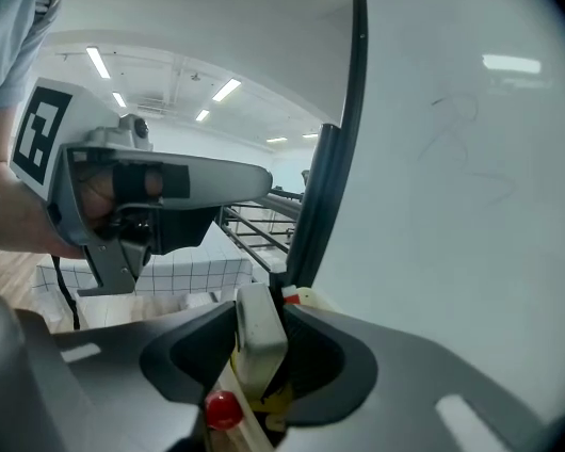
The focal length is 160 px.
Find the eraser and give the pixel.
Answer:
[258,334]

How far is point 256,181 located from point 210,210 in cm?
5.0

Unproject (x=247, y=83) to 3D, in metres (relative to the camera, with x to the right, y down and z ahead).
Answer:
(-0.679, -3.108, 2.774)

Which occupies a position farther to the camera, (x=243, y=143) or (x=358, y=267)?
(x=243, y=143)

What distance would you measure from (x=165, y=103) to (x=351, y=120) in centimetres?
592.8

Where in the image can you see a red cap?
[225,410]

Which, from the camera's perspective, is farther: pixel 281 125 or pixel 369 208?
pixel 281 125

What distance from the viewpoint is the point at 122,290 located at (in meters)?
0.084

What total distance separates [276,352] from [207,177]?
0.364 ft

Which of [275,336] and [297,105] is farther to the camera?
[297,105]

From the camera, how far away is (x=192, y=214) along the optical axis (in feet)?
0.393

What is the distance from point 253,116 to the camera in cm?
412.3

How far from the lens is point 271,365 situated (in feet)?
0.276

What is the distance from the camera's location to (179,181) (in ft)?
0.247

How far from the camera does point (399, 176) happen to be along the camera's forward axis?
0.106m

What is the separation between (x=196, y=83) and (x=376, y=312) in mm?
4801

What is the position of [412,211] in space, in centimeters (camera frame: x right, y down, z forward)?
(9.2, -1.0, 10.0)

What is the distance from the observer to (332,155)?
0.146m

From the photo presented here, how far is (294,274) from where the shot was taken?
180mm
